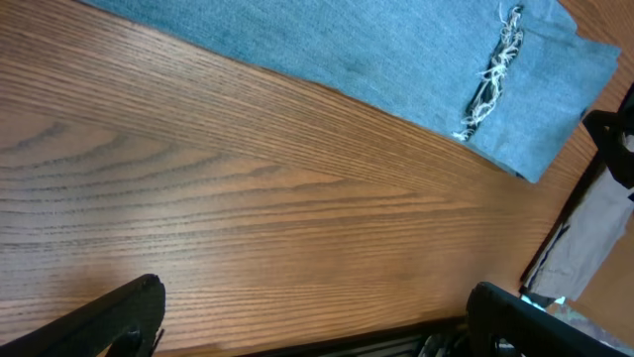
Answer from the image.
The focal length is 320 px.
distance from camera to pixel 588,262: 28.9 inches
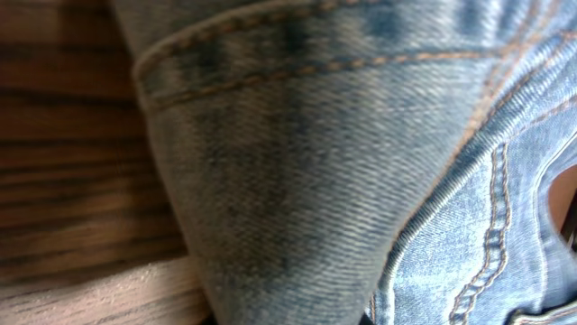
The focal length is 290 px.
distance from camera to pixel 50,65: 2.6 inches
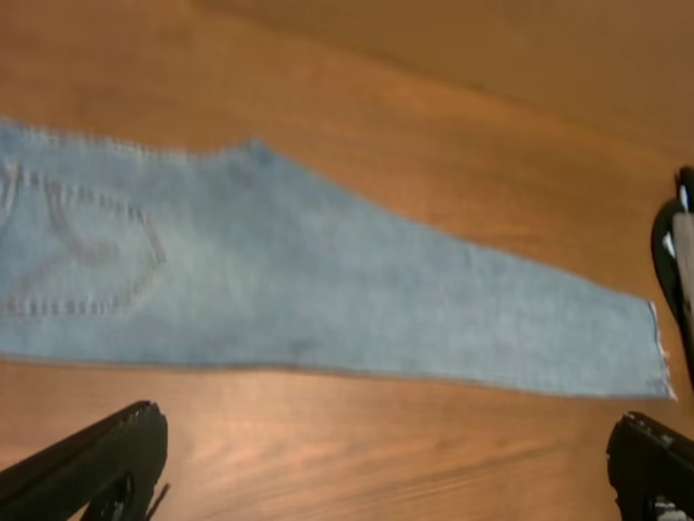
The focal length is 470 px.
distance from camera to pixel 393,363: 20.3 inches
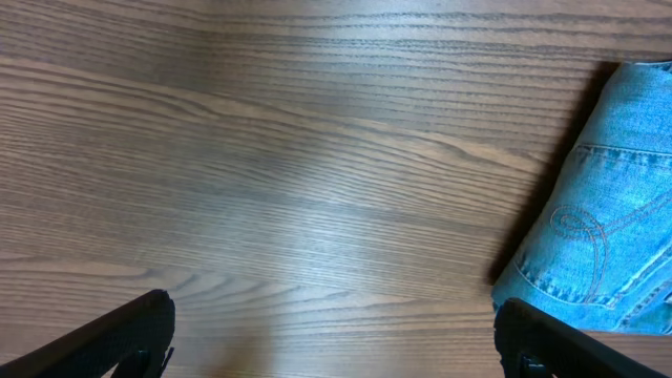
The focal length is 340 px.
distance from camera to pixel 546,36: 9.6 inches
